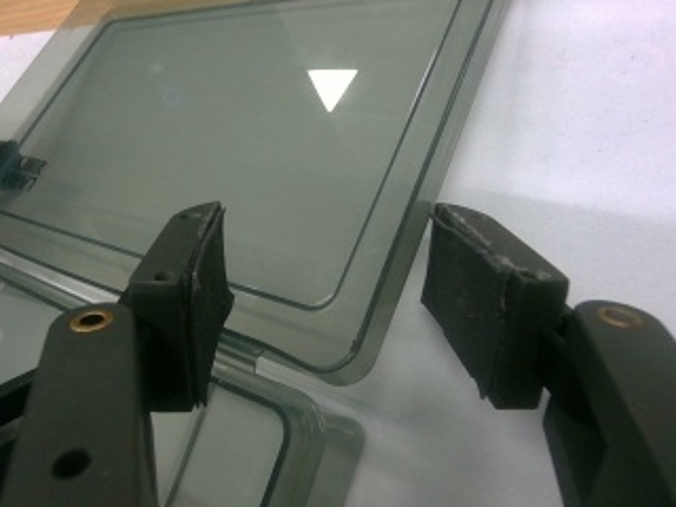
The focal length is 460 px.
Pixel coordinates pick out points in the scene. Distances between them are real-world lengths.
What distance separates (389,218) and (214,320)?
4.9 cm

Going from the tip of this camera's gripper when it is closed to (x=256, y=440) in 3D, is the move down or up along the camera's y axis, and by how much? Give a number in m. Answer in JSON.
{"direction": "down", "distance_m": 0.042}

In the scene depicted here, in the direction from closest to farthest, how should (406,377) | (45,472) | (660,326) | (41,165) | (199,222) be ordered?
1. (45,472)
2. (660,326)
3. (199,222)
4. (406,377)
5. (41,165)

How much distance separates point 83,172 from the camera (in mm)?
184

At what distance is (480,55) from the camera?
0.134m

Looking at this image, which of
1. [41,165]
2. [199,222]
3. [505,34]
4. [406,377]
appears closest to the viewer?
[199,222]

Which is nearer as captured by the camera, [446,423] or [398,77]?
[446,423]

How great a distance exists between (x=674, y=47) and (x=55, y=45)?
278mm

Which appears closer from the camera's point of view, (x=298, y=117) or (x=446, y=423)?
(x=446, y=423)

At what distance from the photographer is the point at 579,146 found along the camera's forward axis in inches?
4.50

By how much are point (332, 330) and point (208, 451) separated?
0.172 feet

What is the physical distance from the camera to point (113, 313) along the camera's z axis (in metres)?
0.068

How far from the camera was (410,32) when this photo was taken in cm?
14.5

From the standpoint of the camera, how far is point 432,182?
12.3 cm

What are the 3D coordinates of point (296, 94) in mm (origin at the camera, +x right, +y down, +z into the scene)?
(-14, -54, 155)

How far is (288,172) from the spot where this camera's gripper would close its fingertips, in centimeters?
4.6

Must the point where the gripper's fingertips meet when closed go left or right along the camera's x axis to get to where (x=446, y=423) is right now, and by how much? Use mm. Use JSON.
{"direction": "right", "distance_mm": 26}

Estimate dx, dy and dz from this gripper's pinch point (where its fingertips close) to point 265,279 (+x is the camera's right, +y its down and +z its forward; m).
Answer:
(-0.019, 0.001, 0.016)

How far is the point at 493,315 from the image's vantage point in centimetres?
7.5

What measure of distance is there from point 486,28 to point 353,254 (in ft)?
0.260

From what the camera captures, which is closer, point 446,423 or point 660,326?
point 660,326

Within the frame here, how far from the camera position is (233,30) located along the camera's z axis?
181 millimetres

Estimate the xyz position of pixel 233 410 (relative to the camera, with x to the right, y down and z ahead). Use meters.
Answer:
(-0.029, 0.043, 0.123)

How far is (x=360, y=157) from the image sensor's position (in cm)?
13.5

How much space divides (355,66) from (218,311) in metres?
0.099

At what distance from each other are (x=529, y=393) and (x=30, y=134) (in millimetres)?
244

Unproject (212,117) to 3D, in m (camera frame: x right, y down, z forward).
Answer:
(-0.047, -0.051, 0.166)
